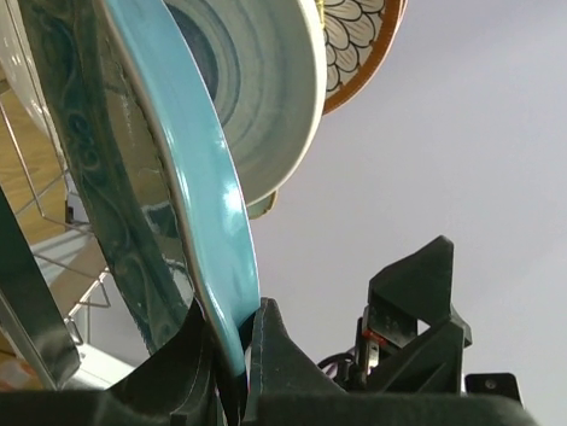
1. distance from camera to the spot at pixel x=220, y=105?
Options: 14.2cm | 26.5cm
26.5cm
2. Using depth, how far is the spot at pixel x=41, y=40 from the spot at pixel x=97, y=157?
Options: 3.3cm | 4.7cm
3.3cm
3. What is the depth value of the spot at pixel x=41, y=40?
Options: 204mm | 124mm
124mm
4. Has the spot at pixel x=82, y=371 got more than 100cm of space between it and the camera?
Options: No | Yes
No
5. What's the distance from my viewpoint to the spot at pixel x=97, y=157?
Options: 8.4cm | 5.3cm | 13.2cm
13.2cm
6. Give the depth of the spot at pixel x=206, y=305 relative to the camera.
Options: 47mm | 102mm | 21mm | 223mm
102mm
